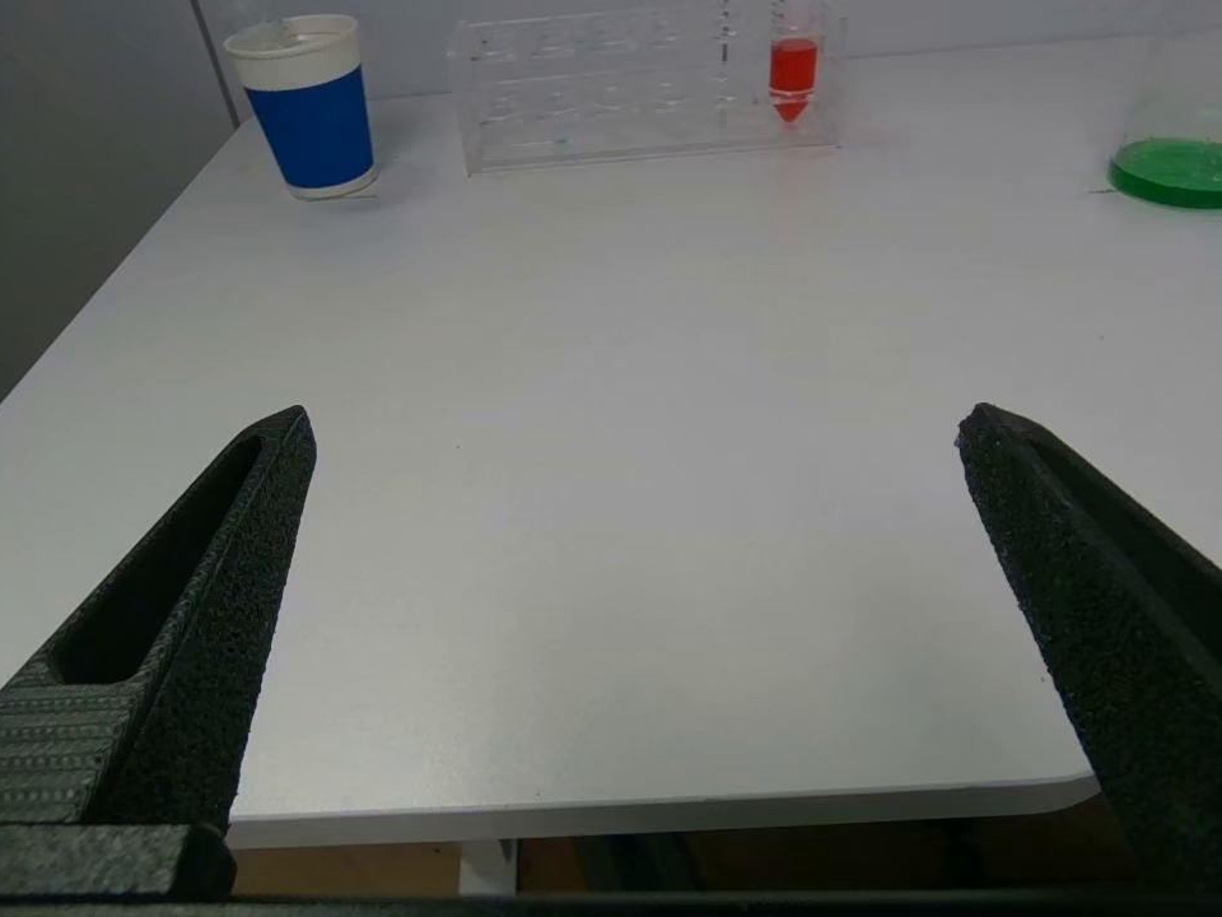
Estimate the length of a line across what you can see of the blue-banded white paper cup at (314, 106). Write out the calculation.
Real size ≈ 6.6 cm
Edges: (256, 114), (365, 100)
Size in the image = sqrt((365 - 256)^2 + (114 - 100)^2) = 110 px
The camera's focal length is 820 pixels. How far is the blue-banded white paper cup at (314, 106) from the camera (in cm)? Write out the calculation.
Distance from the camera = focal length * real size / size in the image = 820 * 6.6 / 110 = 49.2 cm
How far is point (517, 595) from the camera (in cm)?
27.1
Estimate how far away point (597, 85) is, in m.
0.581
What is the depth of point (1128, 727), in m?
0.082
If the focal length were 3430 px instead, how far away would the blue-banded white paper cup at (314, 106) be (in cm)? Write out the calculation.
Distance from the camera = focal length * real size / size in the image = 3430 * 6.6 / 110 = 205.8 cm
